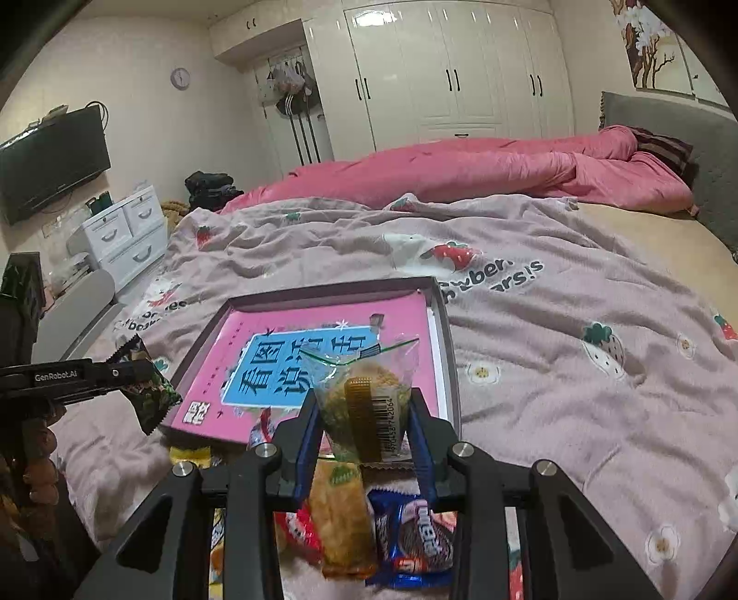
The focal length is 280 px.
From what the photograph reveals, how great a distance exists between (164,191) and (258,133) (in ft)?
5.57

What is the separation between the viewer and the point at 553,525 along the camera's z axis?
4.2 cm

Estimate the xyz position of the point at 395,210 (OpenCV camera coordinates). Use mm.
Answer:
(63, -236, 561)

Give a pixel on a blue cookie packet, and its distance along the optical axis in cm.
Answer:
[415,540], 12.8 cm

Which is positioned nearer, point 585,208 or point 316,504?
point 316,504

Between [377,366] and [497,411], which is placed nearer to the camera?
[377,366]

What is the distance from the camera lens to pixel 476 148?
1.08 meters

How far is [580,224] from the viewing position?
378mm

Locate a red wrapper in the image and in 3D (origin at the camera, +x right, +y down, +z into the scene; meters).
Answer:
(300, 530), at (-0.039, 0.124, 0.133)

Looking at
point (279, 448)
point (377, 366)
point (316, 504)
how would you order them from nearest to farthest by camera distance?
1. point (279, 448)
2. point (377, 366)
3. point (316, 504)

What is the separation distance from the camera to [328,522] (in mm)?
142

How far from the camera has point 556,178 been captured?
638mm

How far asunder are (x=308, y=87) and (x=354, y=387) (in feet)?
11.43

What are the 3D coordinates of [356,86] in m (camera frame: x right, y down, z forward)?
(-0.078, -2.095, 1.858)

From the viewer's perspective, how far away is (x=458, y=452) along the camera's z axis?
74 millimetres

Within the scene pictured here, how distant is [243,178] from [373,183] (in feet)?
8.30

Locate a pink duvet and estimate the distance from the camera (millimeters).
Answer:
(485, 170), 640 millimeters

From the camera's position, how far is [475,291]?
323mm

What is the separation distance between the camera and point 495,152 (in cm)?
68.9

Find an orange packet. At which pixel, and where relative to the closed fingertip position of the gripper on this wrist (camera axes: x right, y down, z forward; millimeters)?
[343, 521], offset (-15, 86, 14)

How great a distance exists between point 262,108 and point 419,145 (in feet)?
8.51

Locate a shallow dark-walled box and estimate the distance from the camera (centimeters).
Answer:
(445, 333), 27.7 centimeters
